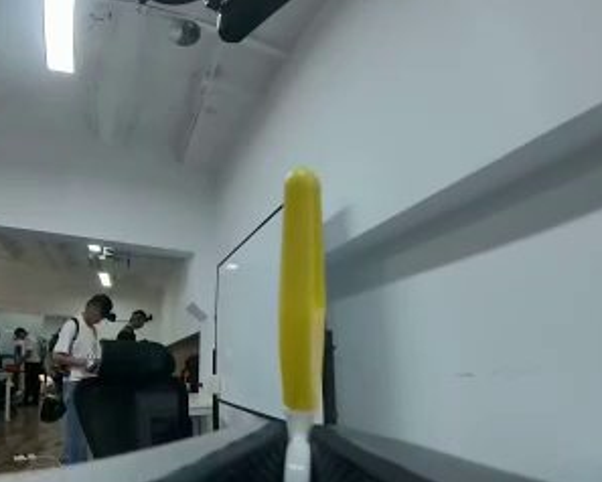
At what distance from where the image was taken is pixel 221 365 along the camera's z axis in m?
1.809

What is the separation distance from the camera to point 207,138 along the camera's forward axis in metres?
3.030

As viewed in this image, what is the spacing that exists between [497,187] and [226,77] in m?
2.284

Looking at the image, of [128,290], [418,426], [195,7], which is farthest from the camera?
[128,290]

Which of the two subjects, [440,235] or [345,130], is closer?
[440,235]

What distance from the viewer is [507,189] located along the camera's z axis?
829 millimetres

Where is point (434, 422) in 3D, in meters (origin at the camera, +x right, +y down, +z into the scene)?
(0.447, 0.591, 0.856)

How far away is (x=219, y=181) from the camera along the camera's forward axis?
337.2 cm

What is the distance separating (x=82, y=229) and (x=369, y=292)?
2.818m

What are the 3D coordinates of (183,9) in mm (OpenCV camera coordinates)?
(-842, -1712, 1906)

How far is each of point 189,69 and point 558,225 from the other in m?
2.779

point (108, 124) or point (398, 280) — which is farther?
point (108, 124)

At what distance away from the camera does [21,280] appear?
4547 mm

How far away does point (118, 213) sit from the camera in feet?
9.410

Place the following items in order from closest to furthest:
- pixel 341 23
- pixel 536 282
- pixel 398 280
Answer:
pixel 536 282, pixel 398 280, pixel 341 23

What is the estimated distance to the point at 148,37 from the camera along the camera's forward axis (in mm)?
2066

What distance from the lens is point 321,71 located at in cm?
168.2

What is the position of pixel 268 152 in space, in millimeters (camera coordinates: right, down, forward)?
(-231, -634, 2166)

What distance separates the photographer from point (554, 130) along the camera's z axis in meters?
0.597

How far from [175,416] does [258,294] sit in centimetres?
68.9

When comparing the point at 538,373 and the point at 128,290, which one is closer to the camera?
the point at 538,373

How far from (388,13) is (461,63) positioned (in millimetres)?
604

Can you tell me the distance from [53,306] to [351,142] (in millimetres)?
6196
